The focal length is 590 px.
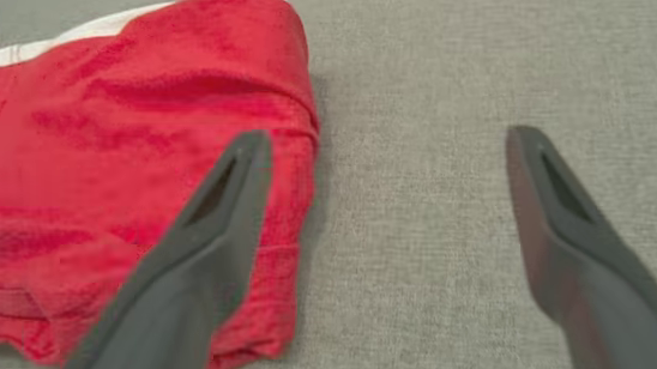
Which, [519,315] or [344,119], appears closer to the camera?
[519,315]

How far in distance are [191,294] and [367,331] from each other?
144mm

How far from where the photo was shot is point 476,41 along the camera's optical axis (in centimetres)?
29.1

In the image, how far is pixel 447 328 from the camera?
0.208m

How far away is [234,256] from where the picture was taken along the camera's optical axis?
0.088 metres

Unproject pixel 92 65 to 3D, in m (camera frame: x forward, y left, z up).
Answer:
(0.269, 0.106, 0.054)

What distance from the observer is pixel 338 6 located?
0.343 metres

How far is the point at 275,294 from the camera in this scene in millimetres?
211

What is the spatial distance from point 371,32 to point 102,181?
0.156 m

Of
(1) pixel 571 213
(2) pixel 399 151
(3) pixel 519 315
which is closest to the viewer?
(1) pixel 571 213

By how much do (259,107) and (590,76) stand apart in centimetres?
14.9

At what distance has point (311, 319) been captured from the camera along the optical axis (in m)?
0.223

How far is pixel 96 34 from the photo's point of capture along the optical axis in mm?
284

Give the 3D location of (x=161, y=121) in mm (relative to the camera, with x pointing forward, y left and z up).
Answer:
(251, 70, 27)

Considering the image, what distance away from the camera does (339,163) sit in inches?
10.32

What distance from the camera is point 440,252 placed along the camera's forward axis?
0.225 meters

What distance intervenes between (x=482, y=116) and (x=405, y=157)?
0.040m

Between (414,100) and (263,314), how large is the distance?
123mm

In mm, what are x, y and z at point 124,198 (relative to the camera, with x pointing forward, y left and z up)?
(238, 79, -4)

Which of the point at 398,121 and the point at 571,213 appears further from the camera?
the point at 398,121

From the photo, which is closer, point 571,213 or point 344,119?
point 571,213

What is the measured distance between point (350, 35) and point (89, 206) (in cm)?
15.9

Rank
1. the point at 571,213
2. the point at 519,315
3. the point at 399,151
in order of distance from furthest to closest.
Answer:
the point at 399,151 → the point at 519,315 → the point at 571,213
